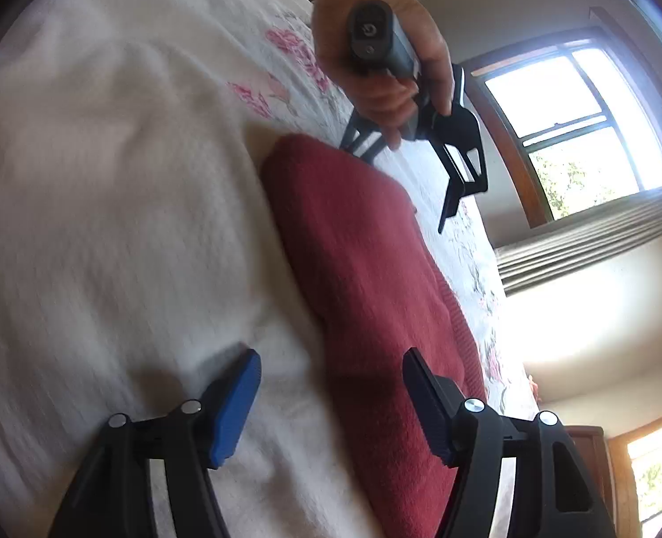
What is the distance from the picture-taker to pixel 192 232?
0.103 m

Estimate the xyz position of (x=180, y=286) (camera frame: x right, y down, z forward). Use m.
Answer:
(-0.058, 0.006, 0.094)

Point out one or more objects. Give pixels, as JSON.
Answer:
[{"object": "window", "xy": [589, 126]}]

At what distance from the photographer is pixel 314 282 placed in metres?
0.143

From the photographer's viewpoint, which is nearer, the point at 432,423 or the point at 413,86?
the point at 432,423

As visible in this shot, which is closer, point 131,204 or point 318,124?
point 131,204

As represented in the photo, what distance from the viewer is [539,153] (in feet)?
4.672

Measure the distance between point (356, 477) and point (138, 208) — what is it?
0.176 meters

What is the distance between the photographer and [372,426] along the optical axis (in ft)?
0.424

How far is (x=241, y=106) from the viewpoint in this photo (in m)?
0.149

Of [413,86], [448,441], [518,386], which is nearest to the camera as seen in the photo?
[448,441]

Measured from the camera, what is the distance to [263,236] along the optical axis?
0.133 m

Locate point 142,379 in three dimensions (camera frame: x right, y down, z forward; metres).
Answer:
(-0.066, 0.038, 0.073)

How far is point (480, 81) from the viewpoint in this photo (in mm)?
1517

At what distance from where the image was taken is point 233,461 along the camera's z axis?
0.085 metres

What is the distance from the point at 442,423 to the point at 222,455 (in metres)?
0.070

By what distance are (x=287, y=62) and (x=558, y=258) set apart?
1.764 meters

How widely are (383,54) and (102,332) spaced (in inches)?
8.09
